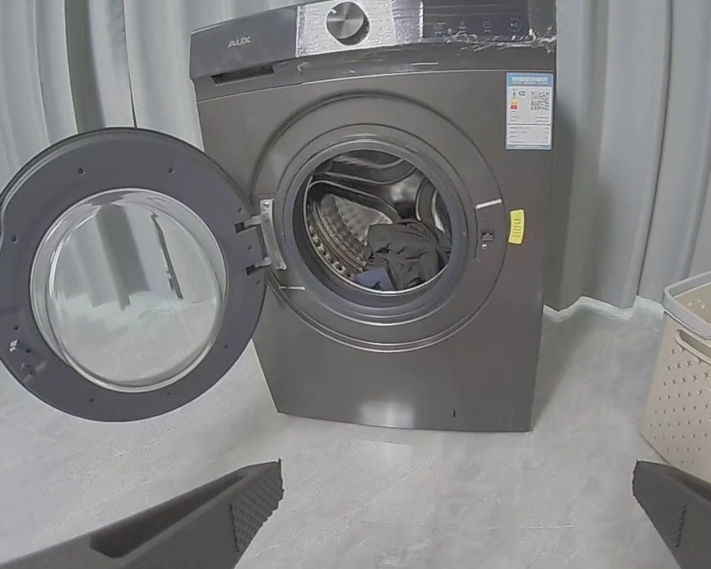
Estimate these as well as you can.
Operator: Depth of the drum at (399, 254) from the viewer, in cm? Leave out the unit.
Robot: 75.7
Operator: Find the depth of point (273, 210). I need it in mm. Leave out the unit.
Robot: 670
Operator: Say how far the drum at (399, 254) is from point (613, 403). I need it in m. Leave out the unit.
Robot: 0.624
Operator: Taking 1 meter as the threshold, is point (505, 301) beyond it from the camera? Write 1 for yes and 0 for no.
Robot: 0
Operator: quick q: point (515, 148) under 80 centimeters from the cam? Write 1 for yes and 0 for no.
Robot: 1
